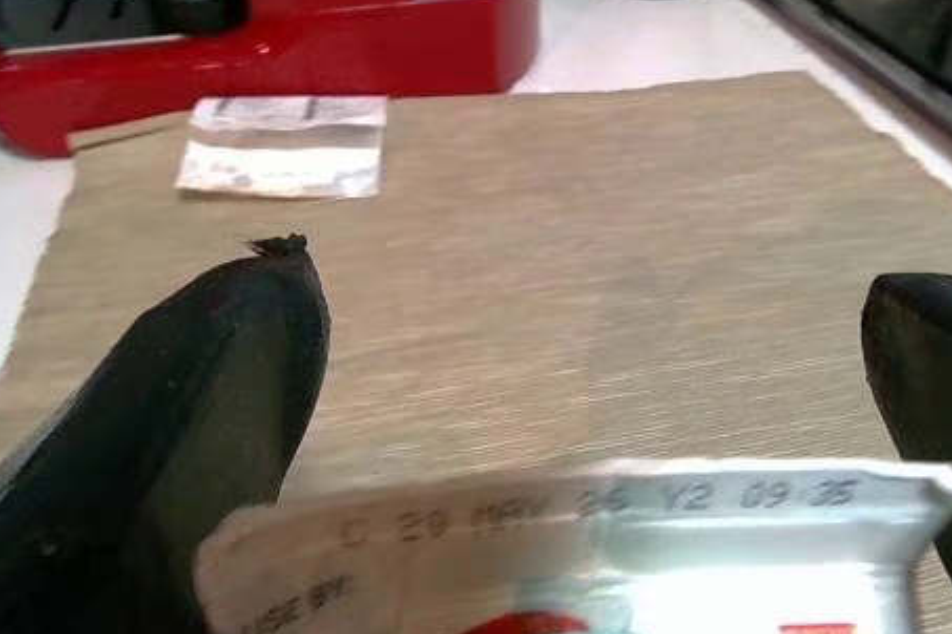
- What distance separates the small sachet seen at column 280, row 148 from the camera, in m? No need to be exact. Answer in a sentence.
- The depth of the small sachet seen at column 280, row 148 is 0.33 m.
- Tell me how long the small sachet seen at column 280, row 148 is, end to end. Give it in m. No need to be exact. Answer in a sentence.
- Lengthwise, the small sachet seen at column 280, row 148 comes in at around 0.07 m.
